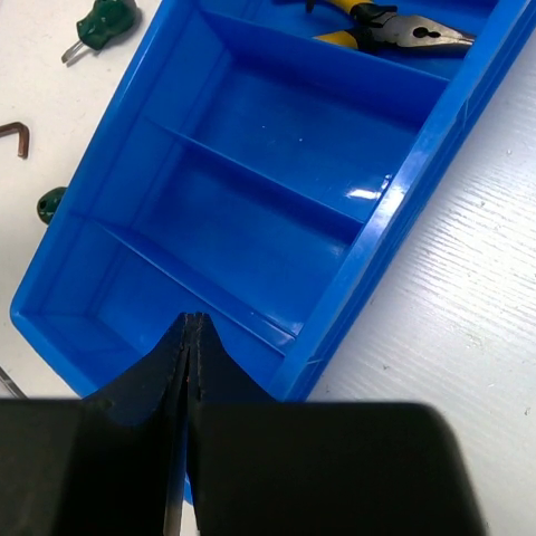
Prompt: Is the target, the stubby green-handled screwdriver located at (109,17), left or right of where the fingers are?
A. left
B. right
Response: A

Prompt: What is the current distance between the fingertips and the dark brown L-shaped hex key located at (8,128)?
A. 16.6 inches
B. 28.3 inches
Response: A

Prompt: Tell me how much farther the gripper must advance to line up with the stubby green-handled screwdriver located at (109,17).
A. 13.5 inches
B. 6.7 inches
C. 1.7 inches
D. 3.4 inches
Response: A

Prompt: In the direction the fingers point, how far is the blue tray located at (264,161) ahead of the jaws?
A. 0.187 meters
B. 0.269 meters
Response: A

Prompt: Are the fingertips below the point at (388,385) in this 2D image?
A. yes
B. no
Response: B

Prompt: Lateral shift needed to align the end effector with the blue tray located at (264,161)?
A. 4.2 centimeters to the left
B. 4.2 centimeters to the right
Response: B

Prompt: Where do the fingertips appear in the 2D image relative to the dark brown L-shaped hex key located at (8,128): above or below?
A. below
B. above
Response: A

